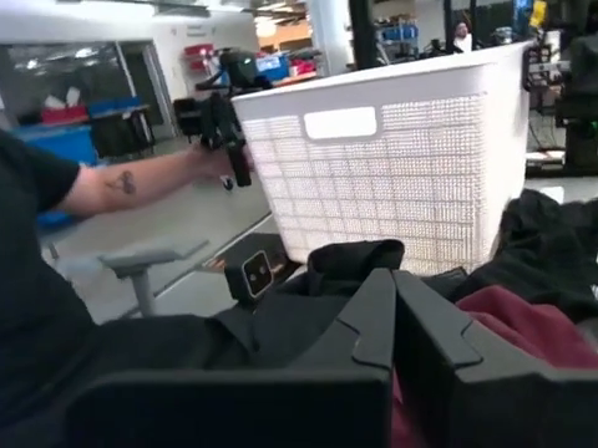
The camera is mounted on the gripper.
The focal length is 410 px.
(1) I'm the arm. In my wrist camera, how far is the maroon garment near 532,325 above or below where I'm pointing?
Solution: Down 5.7 centimeters
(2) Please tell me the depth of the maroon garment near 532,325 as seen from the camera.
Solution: Around 19.2 centimeters
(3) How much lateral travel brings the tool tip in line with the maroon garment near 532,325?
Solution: Right 7.6 centimeters
